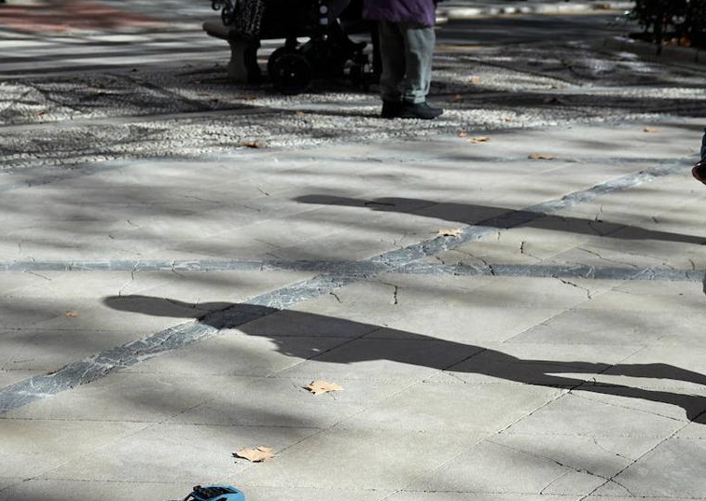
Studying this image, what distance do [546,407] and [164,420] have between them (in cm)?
134

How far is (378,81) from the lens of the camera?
11963mm

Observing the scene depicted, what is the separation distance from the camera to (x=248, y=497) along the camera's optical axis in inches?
157

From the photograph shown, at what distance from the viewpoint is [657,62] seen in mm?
13752

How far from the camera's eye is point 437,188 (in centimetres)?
805

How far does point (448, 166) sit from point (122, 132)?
2636 mm

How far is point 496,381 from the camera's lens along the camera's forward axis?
4.93 metres

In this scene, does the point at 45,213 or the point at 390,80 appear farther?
the point at 390,80

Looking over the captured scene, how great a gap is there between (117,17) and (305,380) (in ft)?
45.6

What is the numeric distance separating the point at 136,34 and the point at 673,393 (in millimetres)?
12451

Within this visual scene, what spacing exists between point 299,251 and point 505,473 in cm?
275

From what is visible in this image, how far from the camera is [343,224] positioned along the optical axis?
720cm

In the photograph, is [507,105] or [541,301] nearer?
[541,301]

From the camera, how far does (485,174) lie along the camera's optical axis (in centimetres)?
845

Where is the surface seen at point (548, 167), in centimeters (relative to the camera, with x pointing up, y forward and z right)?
(55, 866, 129)

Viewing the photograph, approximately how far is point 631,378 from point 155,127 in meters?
5.90

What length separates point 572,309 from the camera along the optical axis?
18.9 feet

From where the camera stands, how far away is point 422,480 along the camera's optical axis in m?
4.09

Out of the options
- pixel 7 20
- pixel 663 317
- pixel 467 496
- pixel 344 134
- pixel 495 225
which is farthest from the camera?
pixel 7 20

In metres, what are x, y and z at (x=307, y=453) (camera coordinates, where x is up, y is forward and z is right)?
(-0.66, 4.30, -0.15)

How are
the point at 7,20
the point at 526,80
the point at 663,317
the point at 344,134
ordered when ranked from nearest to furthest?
the point at 663,317
the point at 344,134
the point at 526,80
the point at 7,20

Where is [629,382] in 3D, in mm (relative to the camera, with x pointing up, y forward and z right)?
(-496, 4902, 1039)

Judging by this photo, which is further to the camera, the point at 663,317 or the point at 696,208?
the point at 696,208
